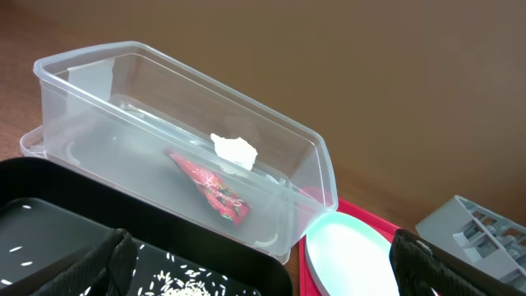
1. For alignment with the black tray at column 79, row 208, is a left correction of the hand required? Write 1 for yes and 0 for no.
1
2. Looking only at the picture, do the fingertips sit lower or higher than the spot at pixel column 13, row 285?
higher
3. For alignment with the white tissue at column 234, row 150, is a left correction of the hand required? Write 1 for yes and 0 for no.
1
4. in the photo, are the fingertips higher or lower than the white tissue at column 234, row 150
lower
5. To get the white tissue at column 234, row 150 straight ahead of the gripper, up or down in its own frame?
down
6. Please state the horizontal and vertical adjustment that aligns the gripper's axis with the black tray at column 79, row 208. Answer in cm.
17.1 left, then 8.5 down
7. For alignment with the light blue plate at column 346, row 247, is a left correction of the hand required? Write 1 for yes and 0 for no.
0
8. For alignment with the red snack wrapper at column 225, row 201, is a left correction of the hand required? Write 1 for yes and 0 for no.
1
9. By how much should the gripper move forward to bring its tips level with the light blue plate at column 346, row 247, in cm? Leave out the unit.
21.3
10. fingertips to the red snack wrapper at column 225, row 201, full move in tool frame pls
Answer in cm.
4.0 left, then 10.1 down, then 15.6 forward
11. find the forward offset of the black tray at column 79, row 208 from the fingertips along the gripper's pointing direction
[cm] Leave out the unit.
12.4
